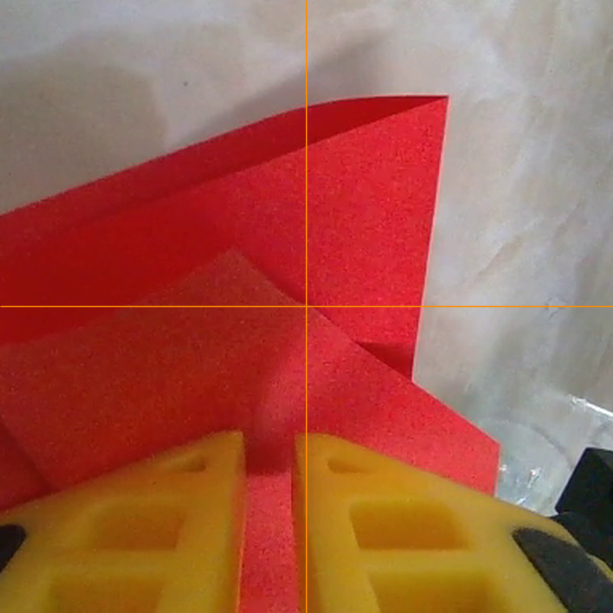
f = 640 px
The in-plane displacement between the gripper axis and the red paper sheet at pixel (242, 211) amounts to 0.3 cm left and 4.0 cm up.
